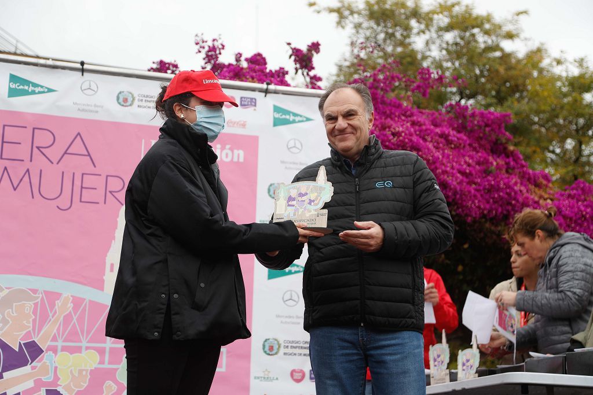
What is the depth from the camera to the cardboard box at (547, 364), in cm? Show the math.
Edge pixels: (524, 364), (564, 364)
Real span across the view ≈ 18.8 cm
Span in pixels = 564 − 524 = 40 px
Focal length ≈ 630 px
Distance = focal length × real span / span in pixels = 630 × 18.8 / 40 = 296.1 cm
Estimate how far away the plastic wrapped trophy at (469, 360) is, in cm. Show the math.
Edge pixels: (473, 333), (473, 378)
Real span across the view ≈ 24.2 cm
Span in pixels = 378 − 333 = 45 px
Distance = focal length × real span / span in pixels = 630 × 24.2 / 45 = 338.8 cm
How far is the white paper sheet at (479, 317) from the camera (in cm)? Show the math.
Edge pixels: (489, 299), (477, 344)
Real span across the view ≈ 27.9 cm
Span in pixels = √((489 − 477)² + (344 − 299)²) = 47 px
Distance = focal length × real span / span in pixels = 630 × 27.9 / 47 = 374.0 cm
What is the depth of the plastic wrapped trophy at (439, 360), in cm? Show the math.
Edge pixels: (443, 330), (444, 383)
Real span across the view ≈ 29.8 cm
Span in pixels = √((444 − 443)² + (383 − 330)²) = 53 px
Distance = focal length × real span / span in pixels = 630 × 29.8 / 53 = 354.2 cm
